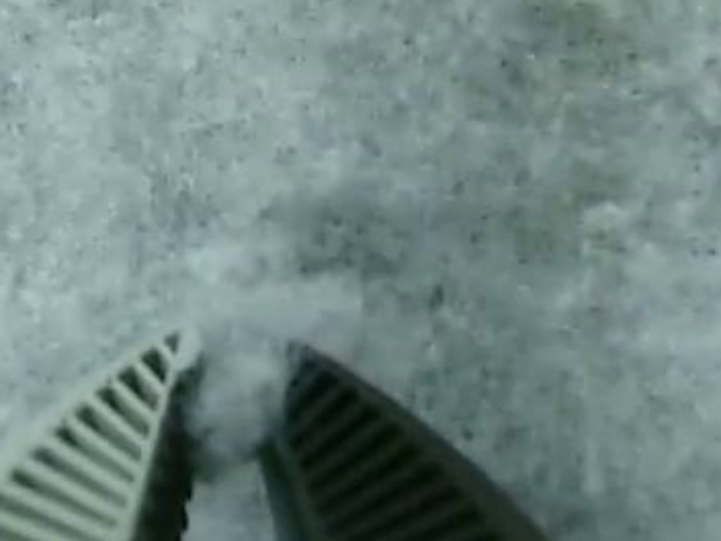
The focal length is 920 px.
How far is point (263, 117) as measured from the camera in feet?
0.486

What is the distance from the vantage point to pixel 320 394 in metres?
0.115

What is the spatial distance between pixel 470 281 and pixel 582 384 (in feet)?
0.076

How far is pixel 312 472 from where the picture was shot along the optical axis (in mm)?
103

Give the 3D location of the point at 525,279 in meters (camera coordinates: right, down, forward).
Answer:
(0.026, 0.001, 0.148)

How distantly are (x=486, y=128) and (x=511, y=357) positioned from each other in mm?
37

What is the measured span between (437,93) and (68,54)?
6.0cm

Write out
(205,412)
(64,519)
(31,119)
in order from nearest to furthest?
(64,519)
(205,412)
(31,119)

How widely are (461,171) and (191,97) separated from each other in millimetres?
45

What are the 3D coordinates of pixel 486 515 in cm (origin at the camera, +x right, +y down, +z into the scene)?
(1.2, 2.4, 9.2)

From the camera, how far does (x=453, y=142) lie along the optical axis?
15.0 centimetres

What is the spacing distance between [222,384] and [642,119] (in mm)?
82

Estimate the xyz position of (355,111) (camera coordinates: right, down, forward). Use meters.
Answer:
(-0.001, -0.026, 0.149)

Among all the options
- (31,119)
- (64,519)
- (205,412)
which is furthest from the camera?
(31,119)

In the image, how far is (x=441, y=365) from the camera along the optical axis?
0.475 ft

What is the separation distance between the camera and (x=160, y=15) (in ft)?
0.489

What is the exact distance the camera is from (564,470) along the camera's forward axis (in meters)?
0.144

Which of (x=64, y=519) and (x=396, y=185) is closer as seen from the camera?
(x=64, y=519)

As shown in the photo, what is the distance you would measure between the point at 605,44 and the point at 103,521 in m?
0.110

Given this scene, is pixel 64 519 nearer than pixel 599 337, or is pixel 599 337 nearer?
pixel 64 519

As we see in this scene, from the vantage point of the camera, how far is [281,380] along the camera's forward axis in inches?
4.67

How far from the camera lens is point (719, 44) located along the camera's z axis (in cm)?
15.5

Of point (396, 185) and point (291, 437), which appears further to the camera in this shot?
point (396, 185)
